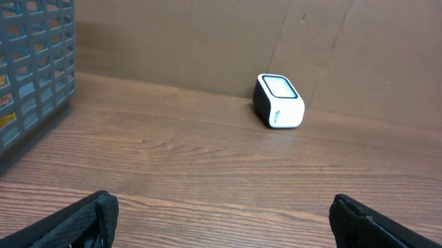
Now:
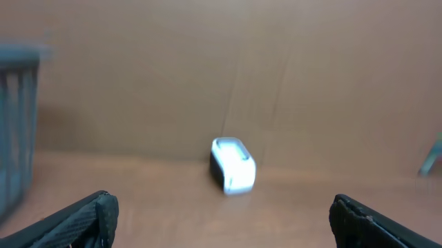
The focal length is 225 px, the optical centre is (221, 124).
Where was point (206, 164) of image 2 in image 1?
[250, 100]
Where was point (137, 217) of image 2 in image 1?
[176, 141]
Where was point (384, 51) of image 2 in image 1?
out of view
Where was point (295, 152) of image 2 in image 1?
[349, 99]
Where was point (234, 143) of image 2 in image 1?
[281, 81]
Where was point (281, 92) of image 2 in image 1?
[347, 22]
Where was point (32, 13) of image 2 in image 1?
out of view
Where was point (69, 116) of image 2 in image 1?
[108, 37]
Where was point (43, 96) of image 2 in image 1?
[82, 12]
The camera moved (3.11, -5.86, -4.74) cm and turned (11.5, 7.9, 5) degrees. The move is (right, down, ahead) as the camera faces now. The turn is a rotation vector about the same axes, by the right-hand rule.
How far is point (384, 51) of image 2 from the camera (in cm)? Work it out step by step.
Match in image 1: out of view, so can't triangulate
Depth by eye ≈ 66.4 cm
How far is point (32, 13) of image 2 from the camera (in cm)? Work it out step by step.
Match in image 1: out of view, so can't triangulate
Depth by eye ≈ 50.6 cm
